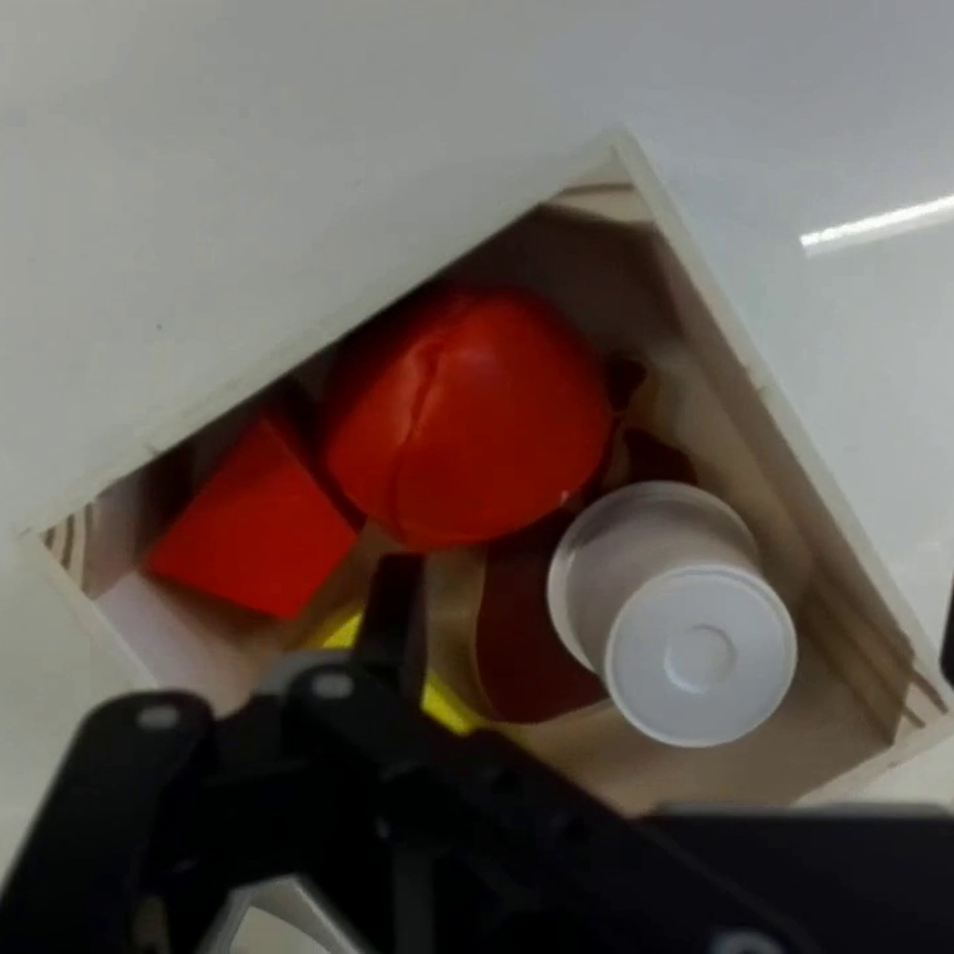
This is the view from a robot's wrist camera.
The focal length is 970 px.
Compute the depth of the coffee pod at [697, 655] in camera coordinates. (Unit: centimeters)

18.2 centimeters

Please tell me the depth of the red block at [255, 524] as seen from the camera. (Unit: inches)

7.6 inches

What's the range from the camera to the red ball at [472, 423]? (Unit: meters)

0.182 meters

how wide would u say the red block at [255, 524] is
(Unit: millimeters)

31 millimeters

